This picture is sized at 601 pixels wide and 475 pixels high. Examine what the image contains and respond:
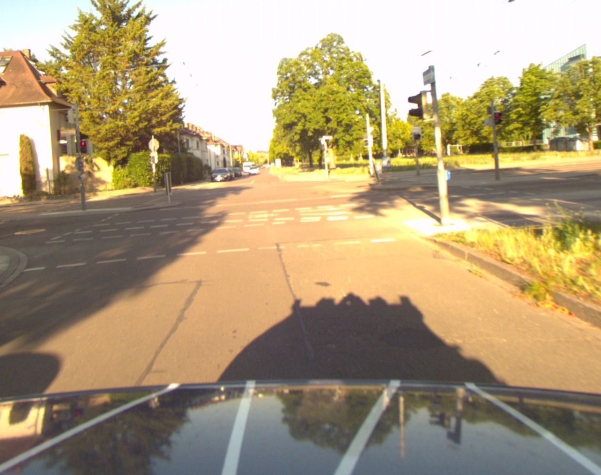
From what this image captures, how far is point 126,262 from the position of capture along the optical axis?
779 cm

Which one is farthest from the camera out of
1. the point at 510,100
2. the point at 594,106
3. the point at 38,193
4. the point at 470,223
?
the point at 510,100

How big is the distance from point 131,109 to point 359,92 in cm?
1942

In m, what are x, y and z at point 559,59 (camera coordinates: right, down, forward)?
(38.27, -26.84, 65.46)

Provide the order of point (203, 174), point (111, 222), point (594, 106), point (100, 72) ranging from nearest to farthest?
1. point (111, 222)
2. point (100, 72)
3. point (594, 106)
4. point (203, 174)

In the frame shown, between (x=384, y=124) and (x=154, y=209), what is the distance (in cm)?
2485

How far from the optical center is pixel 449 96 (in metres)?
72.1

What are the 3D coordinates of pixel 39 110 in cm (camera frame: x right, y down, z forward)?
(-2031, -962, 2972)

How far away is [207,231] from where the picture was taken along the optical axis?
35.7ft

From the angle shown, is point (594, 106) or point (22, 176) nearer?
point (22, 176)

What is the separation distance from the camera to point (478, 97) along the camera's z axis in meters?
59.9

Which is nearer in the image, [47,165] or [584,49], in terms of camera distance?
[47,165]

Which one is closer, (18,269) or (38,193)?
(18,269)

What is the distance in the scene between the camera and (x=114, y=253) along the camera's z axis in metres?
8.62

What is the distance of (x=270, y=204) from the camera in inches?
680

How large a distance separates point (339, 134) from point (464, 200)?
23.7 m

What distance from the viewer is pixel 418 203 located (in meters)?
15.0

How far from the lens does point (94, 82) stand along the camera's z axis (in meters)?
27.6

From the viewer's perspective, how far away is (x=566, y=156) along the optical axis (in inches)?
1638

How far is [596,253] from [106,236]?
10300mm

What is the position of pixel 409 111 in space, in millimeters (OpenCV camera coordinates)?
(2169, -2589, 8759)

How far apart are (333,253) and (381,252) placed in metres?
0.88

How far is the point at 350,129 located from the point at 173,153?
1802 centimetres
